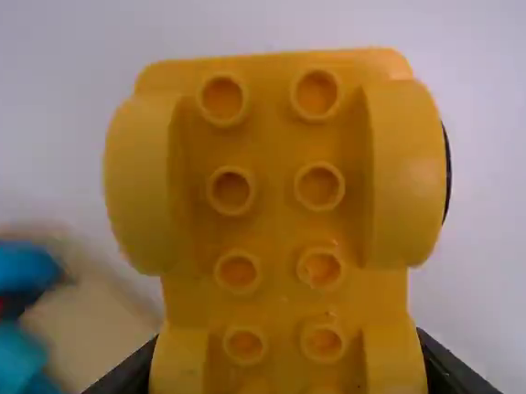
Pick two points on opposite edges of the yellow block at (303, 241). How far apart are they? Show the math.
Actual size ≈ 5.7 cm
Edges: (118, 241), (435, 241)
Size in the image = 435 - 118 = 317 px
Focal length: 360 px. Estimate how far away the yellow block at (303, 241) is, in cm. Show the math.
Depth = focal length × actual size / size in the image = 360 × 5.7 / 317 = 6.5 cm
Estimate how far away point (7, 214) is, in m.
0.206
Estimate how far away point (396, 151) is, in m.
0.059
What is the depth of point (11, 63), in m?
0.190
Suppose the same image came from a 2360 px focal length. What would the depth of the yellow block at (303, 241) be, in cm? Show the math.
Depth = focal length × actual size / size in the image = 2360 × 5.7 / 317 = 42.4 cm
